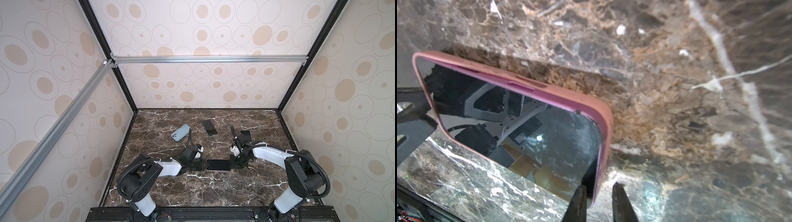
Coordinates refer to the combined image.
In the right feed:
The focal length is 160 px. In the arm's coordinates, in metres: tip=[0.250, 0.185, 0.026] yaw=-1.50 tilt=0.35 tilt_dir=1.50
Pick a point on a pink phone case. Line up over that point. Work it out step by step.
Pink phone case: at (604, 128)
Going straight down, the gripper lands at: (598, 193)
Offset right in the image ~ 0.003 m
Offset up in the image ~ 0.042 m
Image right, in the arm's axes = (cos(yaw), sin(yaw)) = (cos(-1.50), sin(-1.50)) = (0.071, -0.997)
Image up, in the arm's axes = (-sin(yaw), cos(yaw)) = (0.997, 0.071)
Move = offset right * image right + offset up * image up = 0.003 * (0.071, -0.997) + 0.042 * (0.997, 0.071) = (0.042, 0.000) m
Goal = tip + move = (0.250, 0.185) + (0.042, 0.000) = (0.292, 0.185) m
Distance to move = sqrt(0.042**2 + 0.000**2) = 0.042 m
Lined up before the move (within 0.02 m)? 0.042 >= 0.02, so no
